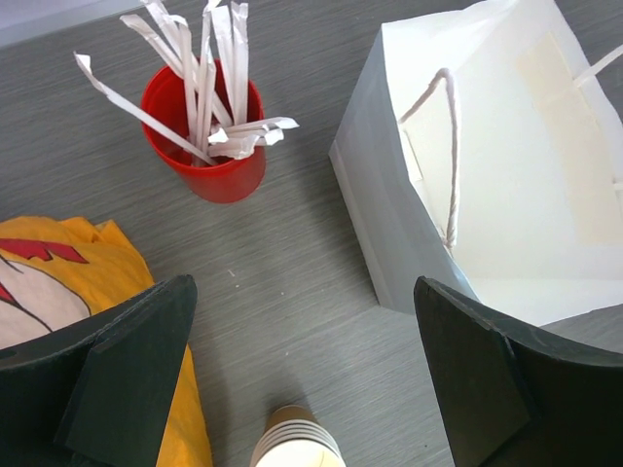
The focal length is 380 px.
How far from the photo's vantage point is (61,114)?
0.472 m

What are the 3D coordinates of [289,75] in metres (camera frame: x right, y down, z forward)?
(-0.030, -0.213, 0.505)

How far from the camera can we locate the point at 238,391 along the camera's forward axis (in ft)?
1.496

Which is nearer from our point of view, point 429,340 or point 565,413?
point 565,413

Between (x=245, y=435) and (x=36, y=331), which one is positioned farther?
(x=245, y=435)

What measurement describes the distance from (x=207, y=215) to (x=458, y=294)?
400mm

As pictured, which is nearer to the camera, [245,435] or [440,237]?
[440,237]

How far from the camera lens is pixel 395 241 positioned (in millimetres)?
328

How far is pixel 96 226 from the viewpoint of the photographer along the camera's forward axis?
458 mm

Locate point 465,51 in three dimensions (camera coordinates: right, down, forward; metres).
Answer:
(0.131, -0.158, 0.324)

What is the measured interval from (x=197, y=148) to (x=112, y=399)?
34.2cm

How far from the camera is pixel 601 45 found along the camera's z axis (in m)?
0.559

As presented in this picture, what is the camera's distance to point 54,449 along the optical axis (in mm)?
70

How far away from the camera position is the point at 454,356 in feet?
0.357

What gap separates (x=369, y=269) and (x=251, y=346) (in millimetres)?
173

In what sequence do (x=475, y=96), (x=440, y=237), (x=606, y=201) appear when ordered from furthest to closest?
1. (x=475, y=96)
2. (x=606, y=201)
3. (x=440, y=237)

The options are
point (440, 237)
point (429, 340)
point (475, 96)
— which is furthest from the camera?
point (475, 96)

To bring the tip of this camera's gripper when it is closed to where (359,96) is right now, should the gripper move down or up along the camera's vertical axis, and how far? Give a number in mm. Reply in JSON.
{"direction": "up", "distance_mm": 128}

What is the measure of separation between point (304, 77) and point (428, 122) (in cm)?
17.8

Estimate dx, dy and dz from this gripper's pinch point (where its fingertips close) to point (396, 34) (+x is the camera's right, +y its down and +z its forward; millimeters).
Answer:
(57, -146, 91)

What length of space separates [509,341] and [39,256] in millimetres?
352

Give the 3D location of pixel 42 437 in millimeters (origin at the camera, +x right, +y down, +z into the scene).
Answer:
(-47, 35, 65)

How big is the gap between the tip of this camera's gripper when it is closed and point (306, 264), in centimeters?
33.1

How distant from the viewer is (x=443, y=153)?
0.514m

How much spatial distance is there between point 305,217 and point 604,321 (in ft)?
1.409

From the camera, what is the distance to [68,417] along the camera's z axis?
7.1cm

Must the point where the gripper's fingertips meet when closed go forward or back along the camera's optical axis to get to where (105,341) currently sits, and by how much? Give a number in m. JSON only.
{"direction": "back", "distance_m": 0.066}
